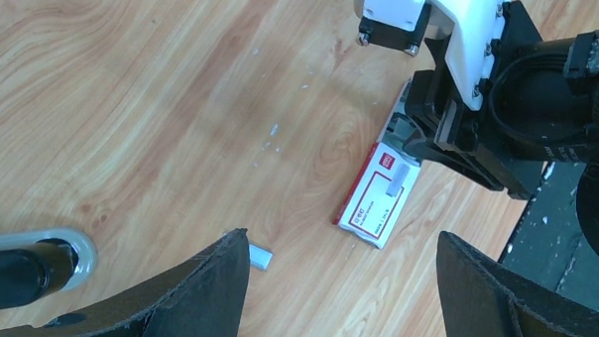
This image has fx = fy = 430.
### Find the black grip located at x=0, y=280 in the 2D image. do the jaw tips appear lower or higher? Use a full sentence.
In the 2D image, the jaw tips appear higher than the black grip located at x=0, y=280.

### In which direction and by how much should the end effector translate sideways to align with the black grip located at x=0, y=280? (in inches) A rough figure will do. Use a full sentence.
The off-center distance of the black grip located at x=0, y=280 from the gripper centerline is 6 in left.

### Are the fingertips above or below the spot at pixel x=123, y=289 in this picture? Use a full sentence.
In the picture, the fingertips are above the spot at pixel x=123, y=289.

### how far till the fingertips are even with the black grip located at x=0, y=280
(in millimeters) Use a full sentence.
The along-axis distance from the fingertips to the black grip located at x=0, y=280 works out to 8 mm.

